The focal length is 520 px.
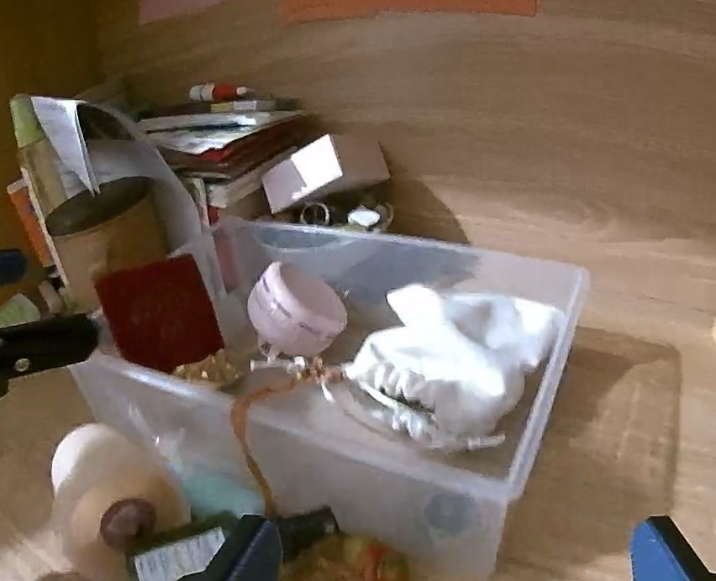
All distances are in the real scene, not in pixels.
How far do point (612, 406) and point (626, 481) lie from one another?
0.056 m

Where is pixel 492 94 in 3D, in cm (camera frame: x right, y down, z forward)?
(9.1, -14.6, 35.2)

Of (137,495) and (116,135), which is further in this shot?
(116,135)

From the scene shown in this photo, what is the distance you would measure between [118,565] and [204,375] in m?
0.132

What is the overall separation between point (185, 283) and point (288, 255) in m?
0.076

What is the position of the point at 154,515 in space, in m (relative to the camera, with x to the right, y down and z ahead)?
(-0.096, 0.095, 0.207)

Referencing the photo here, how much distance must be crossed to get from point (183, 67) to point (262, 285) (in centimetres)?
29.8

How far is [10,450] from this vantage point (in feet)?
1.007

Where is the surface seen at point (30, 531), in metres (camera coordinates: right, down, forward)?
(-0.205, 0.127, 0.243)

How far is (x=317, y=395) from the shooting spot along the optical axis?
0.310 metres

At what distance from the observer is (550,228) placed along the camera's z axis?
378 mm

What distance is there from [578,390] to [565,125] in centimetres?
18.7

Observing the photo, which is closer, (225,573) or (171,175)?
(225,573)

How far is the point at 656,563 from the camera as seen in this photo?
0.256ft

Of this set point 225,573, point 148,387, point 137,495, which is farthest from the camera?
point 148,387

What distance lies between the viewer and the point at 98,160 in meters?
0.411

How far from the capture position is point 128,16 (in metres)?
0.468

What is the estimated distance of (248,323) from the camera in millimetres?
386

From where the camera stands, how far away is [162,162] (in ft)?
1.169

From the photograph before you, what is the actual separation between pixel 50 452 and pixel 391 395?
240 mm

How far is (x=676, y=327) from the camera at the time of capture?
32.5 cm

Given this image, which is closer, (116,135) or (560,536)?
(560,536)

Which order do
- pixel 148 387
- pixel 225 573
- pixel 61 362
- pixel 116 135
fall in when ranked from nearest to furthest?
pixel 225 573
pixel 61 362
pixel 148 387
pixel 116 135
